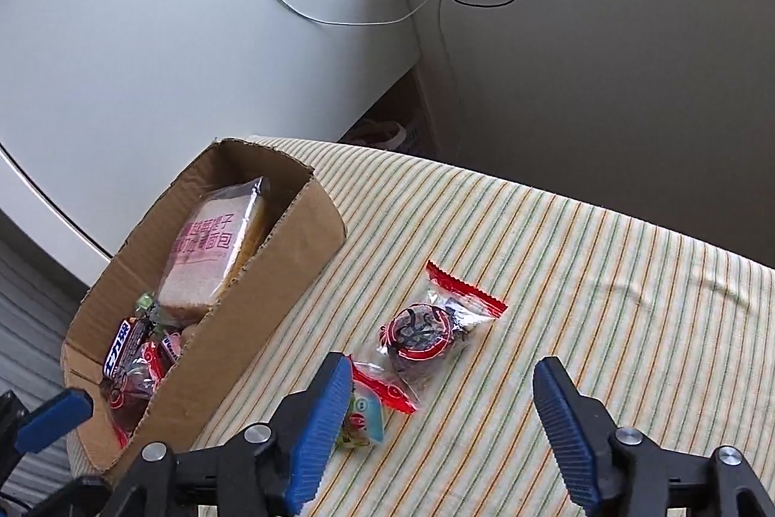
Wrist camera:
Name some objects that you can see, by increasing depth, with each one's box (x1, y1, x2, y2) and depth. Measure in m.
1. green candy packet: [337, 369, 385, 448], 0.174 m
2. red clear snack package: [355, 261, 507, 413], 0.180 m
3. brown cardboard box: [61, 139, 346, 481], 0.223 m
4. packaged bread: [156, 177, 269, 327], 0.234 m

